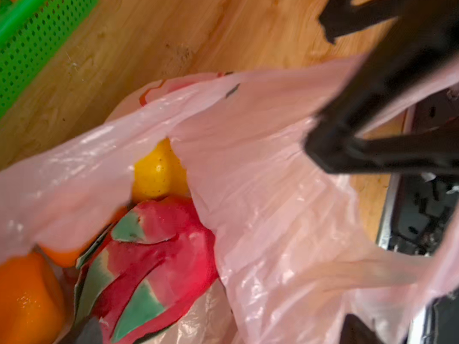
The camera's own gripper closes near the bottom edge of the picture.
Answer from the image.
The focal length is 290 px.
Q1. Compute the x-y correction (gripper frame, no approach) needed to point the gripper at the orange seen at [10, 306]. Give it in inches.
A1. Left: 5.6 in, then down: 3.2 in.

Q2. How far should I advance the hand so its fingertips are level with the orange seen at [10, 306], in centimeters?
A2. About 7.5 cm.

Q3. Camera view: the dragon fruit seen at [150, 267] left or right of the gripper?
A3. Left.

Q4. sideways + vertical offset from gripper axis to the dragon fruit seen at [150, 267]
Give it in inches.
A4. Left: 1.7 in, then down: 2.2 in.

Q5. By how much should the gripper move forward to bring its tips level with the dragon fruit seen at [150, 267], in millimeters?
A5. About 83 mm.

